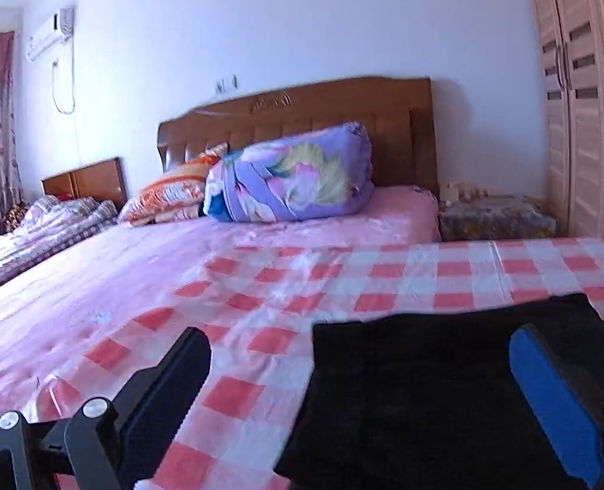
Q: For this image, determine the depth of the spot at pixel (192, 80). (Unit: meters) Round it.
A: 2.19
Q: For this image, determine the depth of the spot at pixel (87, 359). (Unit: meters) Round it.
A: 0.44
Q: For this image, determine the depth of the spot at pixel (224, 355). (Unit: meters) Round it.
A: 0.46
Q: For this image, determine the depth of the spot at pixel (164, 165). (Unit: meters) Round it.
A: 2.34
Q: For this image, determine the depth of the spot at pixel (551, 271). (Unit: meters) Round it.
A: 0.48
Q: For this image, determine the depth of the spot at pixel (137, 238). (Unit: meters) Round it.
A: 1.53
